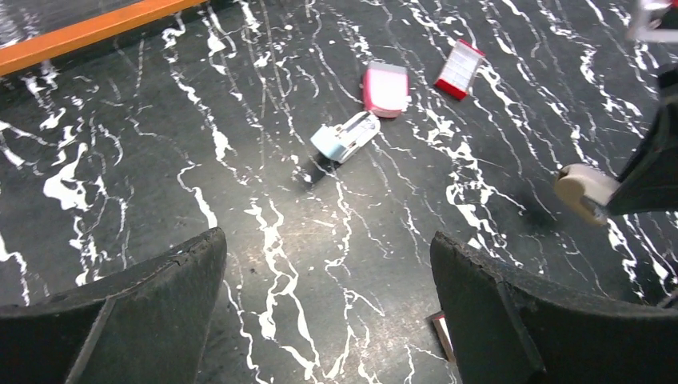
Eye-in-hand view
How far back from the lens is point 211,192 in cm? 29.7
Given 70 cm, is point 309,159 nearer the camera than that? yep
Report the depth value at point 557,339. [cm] 6.5
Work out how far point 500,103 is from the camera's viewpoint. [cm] 40.2
